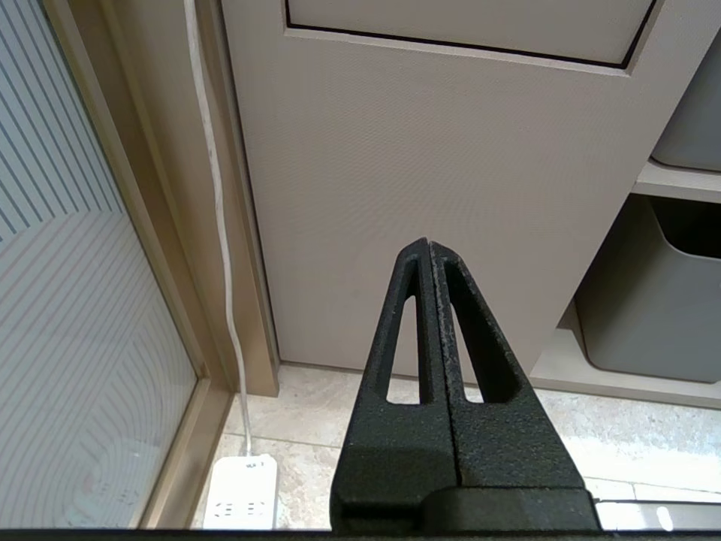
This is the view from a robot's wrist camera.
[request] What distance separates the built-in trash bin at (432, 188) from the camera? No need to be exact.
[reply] The camera is separated from the built-in trash bin at (432, 188) by 54 cm.
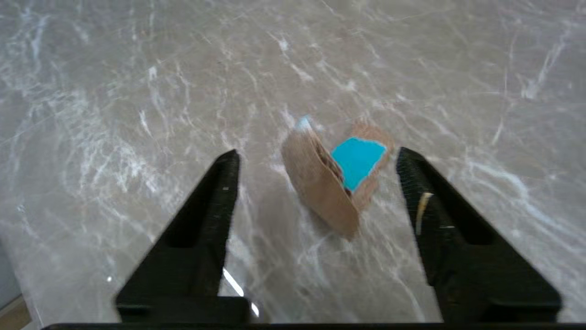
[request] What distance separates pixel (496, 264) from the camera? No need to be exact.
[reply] The camera is separated from pixel (496, 264) by 6 cm.
